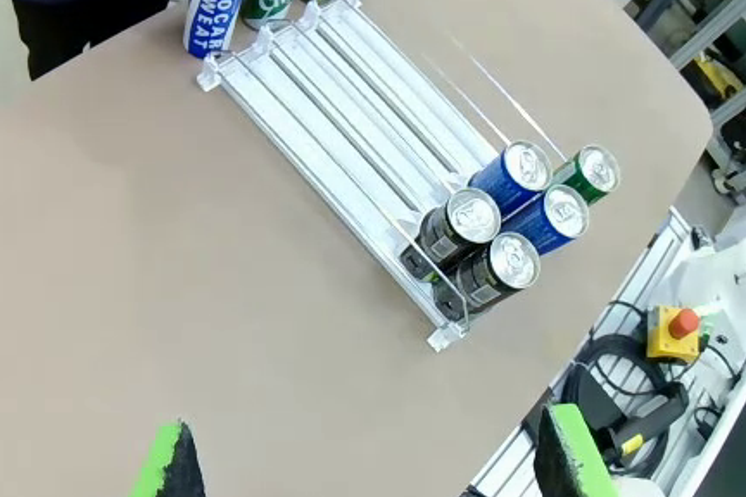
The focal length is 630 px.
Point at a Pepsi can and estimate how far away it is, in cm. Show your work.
Location: (518, 173)
Endpoints: (497, 157), (532, 198)
Size in the image = √((532 − 497)² + (198 − 157)²) = 54 px
True size ≈ 4.9 cm
Distance from the camera = focal length × true size ÷ size in the image = 630 × 4.9 ÷ 54 = 57.2 cm
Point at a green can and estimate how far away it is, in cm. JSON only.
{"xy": [591, 173], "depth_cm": 56.9}
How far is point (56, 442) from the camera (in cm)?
48.7
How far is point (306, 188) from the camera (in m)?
0.635
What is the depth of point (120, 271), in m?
0.553
